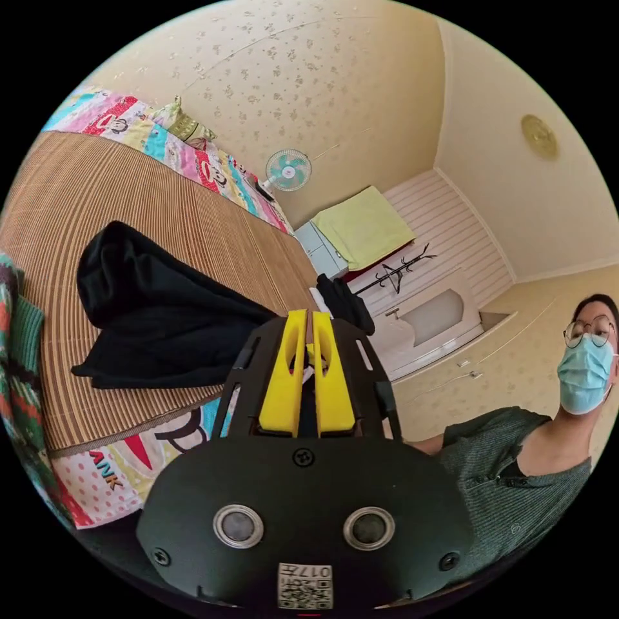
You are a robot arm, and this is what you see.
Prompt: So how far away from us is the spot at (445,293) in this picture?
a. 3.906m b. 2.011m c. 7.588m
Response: b.

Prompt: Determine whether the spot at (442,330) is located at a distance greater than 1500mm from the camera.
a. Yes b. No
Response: a.

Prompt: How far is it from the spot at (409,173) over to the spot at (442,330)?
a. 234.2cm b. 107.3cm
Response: a.

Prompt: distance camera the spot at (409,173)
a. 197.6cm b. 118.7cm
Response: a.

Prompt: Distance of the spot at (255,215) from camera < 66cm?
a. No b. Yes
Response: a.

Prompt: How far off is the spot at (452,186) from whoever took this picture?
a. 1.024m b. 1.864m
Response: b.

